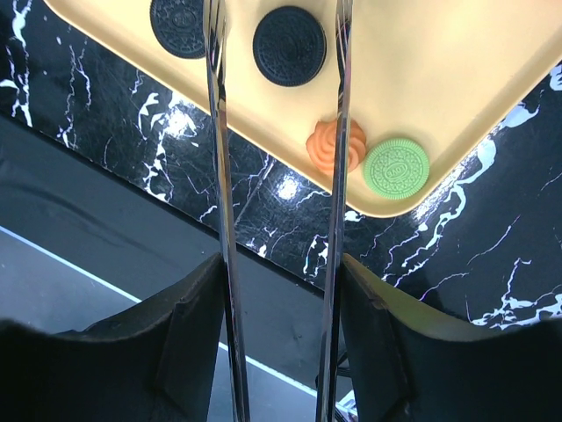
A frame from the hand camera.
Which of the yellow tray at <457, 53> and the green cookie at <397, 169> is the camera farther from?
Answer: green cookie
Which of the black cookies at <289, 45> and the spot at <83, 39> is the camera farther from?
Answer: spot at <83, 39>
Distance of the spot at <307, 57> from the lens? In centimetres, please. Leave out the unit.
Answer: 21.4
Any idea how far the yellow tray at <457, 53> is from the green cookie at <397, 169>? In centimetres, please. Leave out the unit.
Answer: 7.9
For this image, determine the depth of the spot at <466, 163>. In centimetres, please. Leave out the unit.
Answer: 24.1
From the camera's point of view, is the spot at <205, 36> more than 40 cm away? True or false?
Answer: False.
